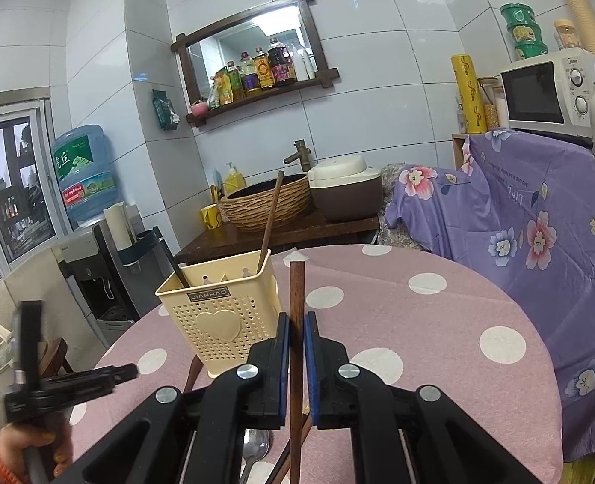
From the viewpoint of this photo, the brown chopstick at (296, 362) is 5 in away.
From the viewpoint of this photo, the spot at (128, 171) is 37 in away.
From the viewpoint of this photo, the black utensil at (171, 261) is 13 in away.
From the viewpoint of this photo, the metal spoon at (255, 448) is 8 in away.
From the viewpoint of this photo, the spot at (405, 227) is 31 in away.
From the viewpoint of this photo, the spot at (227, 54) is 42 in away.
